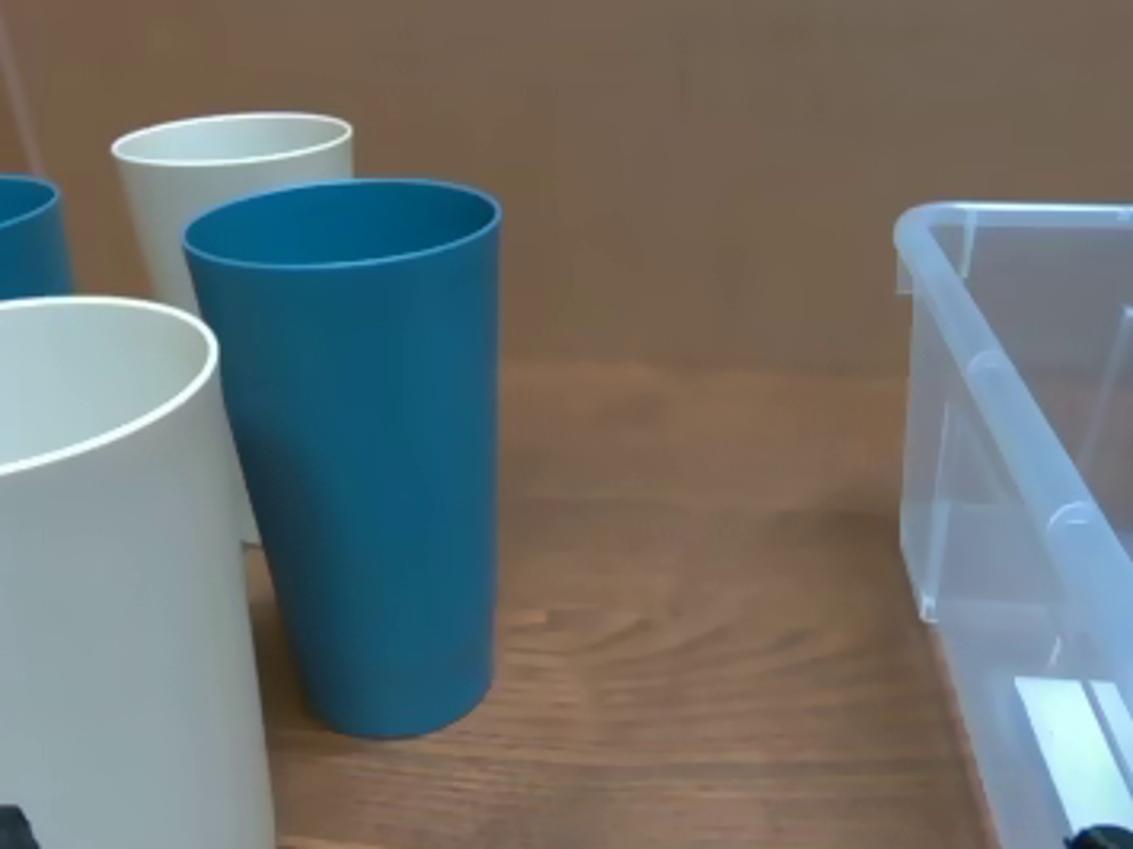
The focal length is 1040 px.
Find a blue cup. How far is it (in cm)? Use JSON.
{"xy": [346, 266], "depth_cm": 25.5}
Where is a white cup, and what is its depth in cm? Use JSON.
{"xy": [20, 496], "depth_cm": 17.3}
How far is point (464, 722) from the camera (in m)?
0.35
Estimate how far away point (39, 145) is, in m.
0.61
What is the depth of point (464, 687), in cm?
35.0
